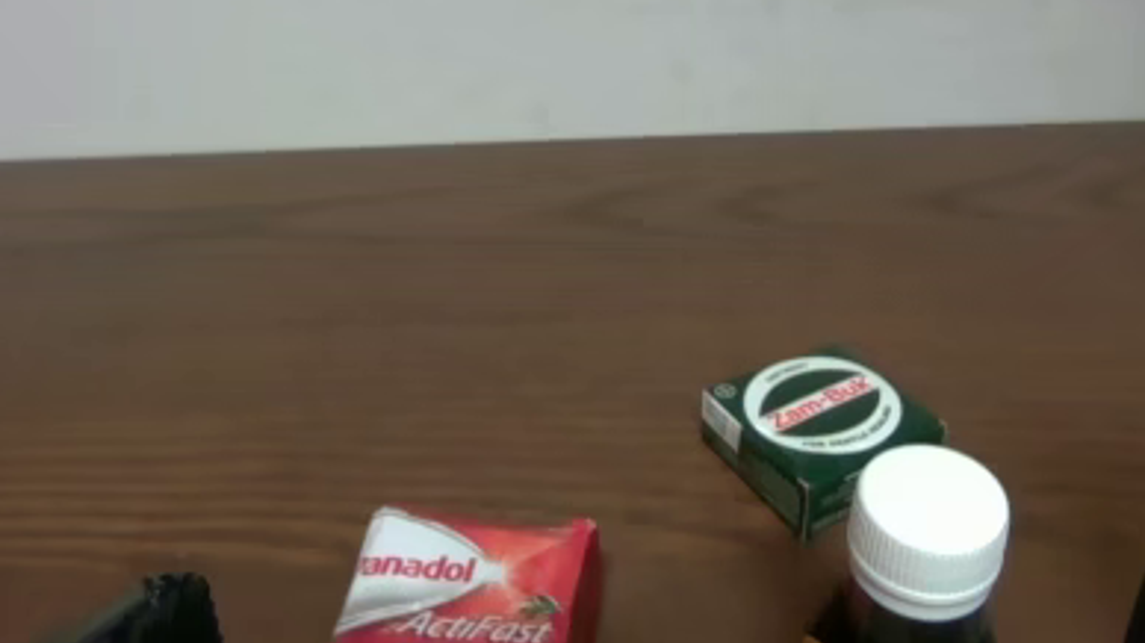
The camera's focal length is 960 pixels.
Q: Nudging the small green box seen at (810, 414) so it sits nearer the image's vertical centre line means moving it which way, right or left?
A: left
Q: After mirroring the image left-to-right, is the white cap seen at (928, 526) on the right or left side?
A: left
